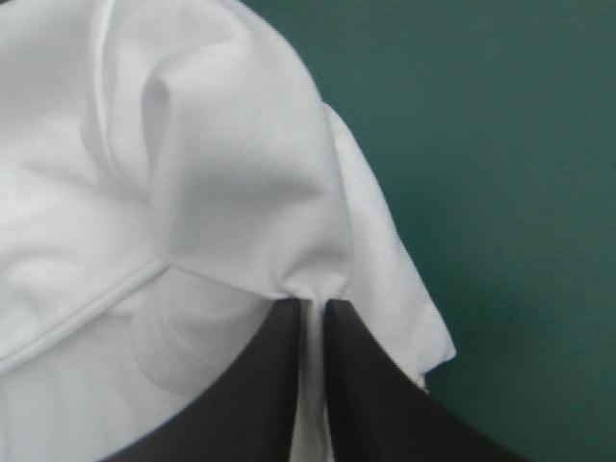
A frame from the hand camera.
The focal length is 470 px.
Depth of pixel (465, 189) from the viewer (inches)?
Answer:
6.3 in
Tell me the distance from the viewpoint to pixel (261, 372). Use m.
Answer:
0.084 m
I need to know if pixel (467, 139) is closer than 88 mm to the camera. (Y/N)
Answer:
N
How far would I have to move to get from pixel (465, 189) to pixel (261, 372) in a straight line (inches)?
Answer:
4.0 in
